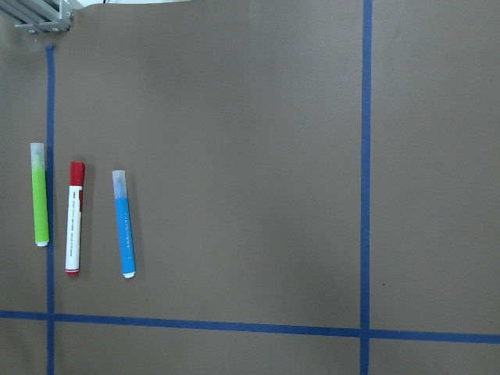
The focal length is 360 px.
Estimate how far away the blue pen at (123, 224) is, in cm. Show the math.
Actual span: about 13.2 cm
Edges: (118, 170), (129, 277)
Span in pixels = sqrt((129 - 118)^2 + (277 - 170)^2) = 108 px
Distance from the camera = focal length * actual span / span in pixels = 360 * 13.2 / 108 = 44.0 cm
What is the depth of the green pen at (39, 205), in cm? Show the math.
Actual span: about 13.4 cm
Edges: (36, 143), (42, 246)
Span in pixels = sqrt((42 - 36)^2 + (246 - 143)^2) = 103 px
Distance from the camera = focal length * actual span / span in pixels = 360 * 13.4 / 103 = 46.8 cm
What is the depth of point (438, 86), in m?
0.41
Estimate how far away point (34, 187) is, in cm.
46.2
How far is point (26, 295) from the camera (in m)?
0.47
